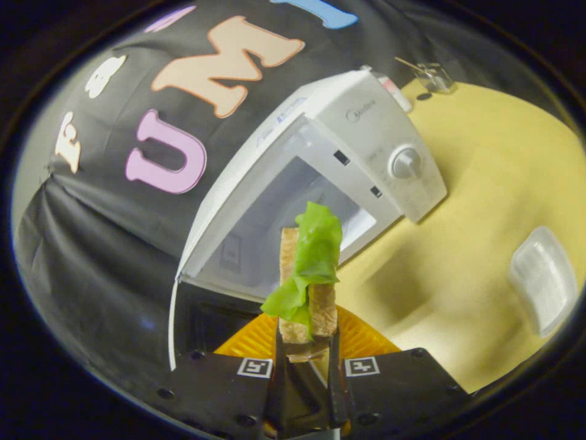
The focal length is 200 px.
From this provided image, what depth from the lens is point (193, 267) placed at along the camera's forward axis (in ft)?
0.90

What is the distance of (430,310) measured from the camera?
0.20 metres

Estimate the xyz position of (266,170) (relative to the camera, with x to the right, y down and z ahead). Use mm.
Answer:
(-29, -61, 204)

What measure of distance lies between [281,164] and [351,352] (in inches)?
7.78

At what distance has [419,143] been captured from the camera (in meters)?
0.17

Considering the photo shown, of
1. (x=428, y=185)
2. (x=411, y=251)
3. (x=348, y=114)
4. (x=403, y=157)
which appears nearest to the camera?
(x=348, y=114)

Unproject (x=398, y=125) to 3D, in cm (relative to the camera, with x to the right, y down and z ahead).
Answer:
(10.6, -11.2, 15.7)

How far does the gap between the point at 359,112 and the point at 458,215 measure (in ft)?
0.78

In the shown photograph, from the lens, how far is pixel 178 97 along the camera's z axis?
1.232 ft

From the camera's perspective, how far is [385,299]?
0.26 metres

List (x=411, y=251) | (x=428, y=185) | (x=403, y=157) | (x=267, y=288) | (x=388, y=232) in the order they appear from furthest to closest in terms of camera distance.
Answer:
(x=267, y=288) → (x=388, y=232) → (x=411, y=251) → (x=428, y=185) → (x=403, y=157)

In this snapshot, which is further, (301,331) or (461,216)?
(461,216)

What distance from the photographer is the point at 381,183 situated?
0.21 meters

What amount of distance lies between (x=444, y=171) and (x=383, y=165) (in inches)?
8.00

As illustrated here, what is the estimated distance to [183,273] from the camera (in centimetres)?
27.3

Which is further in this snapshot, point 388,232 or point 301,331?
point 388,232

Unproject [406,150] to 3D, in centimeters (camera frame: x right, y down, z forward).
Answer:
(12.4, -8.8, 17.5)

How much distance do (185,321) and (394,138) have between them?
369 millimetres

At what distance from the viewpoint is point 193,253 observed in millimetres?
256

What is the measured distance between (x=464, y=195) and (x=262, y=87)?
0.55 metres

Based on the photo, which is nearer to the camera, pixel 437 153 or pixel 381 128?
pixel 381 128

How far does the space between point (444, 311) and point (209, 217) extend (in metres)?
0.35

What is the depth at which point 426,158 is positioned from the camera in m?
0.19
